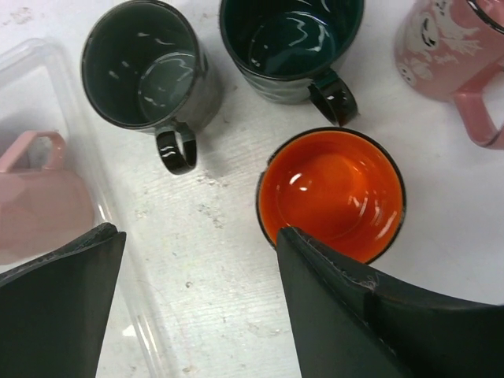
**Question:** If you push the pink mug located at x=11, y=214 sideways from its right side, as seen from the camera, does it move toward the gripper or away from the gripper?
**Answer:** Away from the gripper

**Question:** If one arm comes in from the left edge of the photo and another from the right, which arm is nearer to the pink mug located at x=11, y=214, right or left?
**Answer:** Left

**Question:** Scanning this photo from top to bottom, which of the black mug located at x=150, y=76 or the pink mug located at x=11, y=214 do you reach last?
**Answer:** The pink mug

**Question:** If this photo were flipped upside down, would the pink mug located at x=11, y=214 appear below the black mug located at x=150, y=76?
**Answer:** No

